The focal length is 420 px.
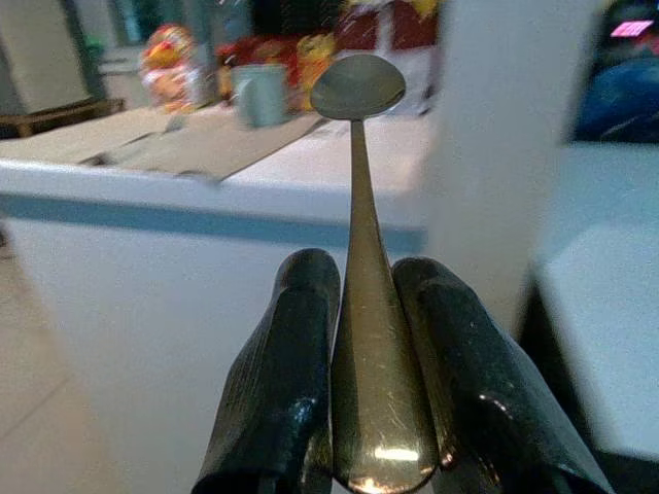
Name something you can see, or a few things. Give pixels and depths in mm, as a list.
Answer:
- counter (206, 196): 411 mm
- mug (259, 92): 590 mm
- spoon (362, 268): 95 mm

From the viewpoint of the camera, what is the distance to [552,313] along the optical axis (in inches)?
12.70

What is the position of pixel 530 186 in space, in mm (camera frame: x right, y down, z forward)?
(150, -43, 312)

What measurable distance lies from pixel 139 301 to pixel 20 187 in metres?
0.187

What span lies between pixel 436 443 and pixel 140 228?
1.567 ft

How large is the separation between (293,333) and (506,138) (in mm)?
285

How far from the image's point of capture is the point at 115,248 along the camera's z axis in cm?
50.7

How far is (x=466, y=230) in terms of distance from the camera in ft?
1.128

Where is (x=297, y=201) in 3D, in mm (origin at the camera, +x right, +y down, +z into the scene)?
(-30, -40, 385)

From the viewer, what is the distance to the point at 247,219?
42.8cm

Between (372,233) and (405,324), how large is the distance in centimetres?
2.9

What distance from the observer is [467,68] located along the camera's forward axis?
28.7 cm

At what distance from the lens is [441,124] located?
0.311 metres

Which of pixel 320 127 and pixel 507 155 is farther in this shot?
pixel 320 127

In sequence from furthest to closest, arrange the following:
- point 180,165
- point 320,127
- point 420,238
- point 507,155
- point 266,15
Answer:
point 266,15 > point 320,127 > point 180,165 > point 420,238 > point 507,155

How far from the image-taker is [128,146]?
0.498m

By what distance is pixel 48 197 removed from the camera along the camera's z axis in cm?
47.4

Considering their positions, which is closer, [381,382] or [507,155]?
[381,382]
